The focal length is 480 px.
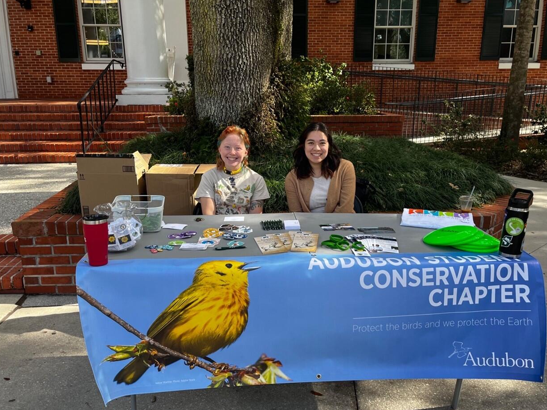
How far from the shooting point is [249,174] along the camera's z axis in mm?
3648

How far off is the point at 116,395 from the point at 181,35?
416 inches

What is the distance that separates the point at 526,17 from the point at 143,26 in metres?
6.87

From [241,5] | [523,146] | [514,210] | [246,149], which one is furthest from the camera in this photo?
[523,146]

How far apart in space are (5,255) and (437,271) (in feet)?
12.5

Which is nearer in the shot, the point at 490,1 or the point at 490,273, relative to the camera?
the point at 490,273

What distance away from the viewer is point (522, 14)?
8507 mm

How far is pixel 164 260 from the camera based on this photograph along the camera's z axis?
2.35 meters

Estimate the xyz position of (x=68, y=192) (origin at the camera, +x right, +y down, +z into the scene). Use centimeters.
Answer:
(-187, -12, 445)

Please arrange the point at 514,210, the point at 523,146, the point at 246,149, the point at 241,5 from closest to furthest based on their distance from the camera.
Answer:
the point at 514,210 → the point at 246,149 → the point at 241,5 → the point at 523,146

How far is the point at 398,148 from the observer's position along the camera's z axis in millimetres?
5873

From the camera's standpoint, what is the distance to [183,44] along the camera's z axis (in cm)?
1166

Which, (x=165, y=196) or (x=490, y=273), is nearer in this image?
(x=490, y=273)

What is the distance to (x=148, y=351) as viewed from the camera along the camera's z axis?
235 centimetres

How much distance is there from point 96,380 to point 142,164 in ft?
6.40

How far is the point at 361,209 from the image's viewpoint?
12.2ft

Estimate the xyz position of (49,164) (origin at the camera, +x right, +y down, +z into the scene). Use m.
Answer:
(-3.77, -0.68, 8.24)

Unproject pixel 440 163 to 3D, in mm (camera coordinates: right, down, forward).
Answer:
(1873, -470, 5392)

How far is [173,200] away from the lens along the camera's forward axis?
12.9ft

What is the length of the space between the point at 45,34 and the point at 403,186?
11991mm

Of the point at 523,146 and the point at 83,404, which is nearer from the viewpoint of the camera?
the point at 83,404

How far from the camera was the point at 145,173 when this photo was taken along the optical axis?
3858mm

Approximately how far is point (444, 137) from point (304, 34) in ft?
18.7
